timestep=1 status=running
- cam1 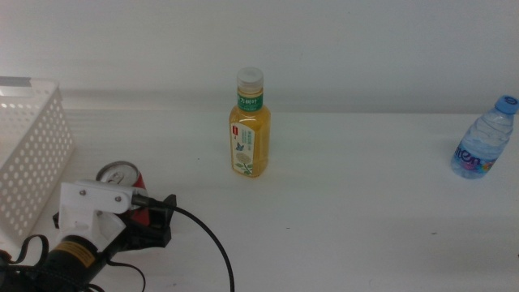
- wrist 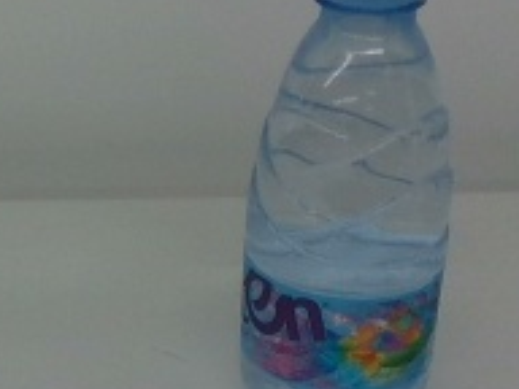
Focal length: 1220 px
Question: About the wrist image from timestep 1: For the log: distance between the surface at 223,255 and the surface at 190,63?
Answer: Approx. 12.6 cm

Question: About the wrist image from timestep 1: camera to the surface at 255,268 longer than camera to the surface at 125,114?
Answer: No

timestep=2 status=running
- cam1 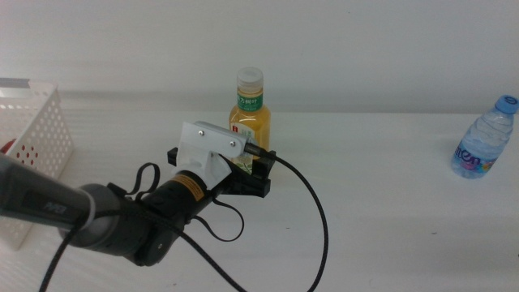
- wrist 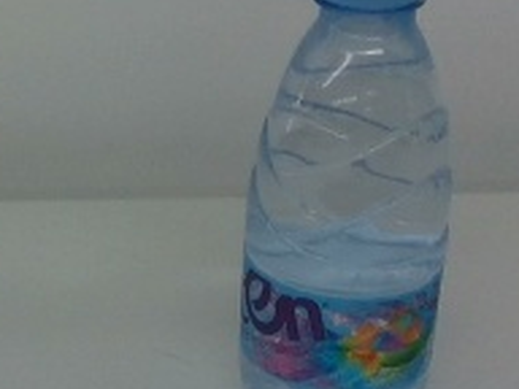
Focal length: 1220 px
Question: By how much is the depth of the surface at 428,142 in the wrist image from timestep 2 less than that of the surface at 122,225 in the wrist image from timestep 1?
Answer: 19.1 cm

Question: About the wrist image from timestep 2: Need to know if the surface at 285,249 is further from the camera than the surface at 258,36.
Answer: No

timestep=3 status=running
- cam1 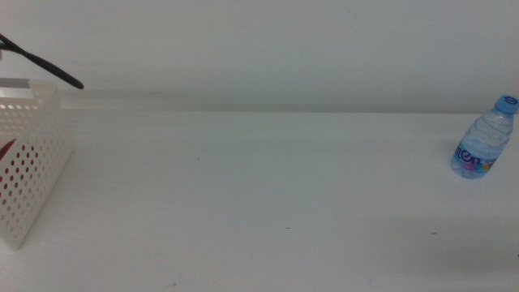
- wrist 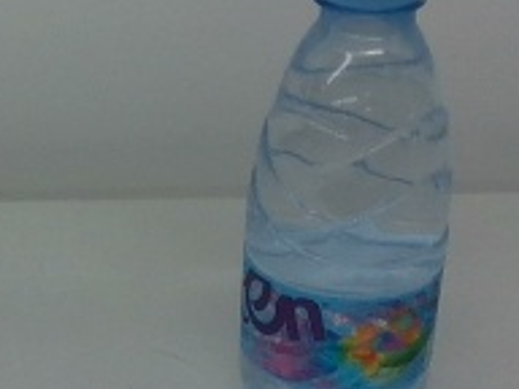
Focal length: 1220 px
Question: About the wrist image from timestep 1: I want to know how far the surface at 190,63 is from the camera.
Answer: Approx. 64.2 cm

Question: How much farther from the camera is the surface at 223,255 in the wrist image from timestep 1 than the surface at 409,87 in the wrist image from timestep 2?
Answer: 17.7 cm

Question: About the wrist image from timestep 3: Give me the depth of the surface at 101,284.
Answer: Approx. 52.9 cm

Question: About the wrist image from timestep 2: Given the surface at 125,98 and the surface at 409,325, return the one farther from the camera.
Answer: The surface at 125,98

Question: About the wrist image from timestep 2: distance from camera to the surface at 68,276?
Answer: Approx. 53.4 cm

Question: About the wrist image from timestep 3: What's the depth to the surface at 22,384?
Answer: Approx. 45.4 cm

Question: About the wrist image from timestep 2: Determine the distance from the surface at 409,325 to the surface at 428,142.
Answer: Approx. 5.8 cm

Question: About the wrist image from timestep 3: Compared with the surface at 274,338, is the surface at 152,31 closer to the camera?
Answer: No

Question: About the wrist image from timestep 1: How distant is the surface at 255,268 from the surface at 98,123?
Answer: Approx. 26.0 cm

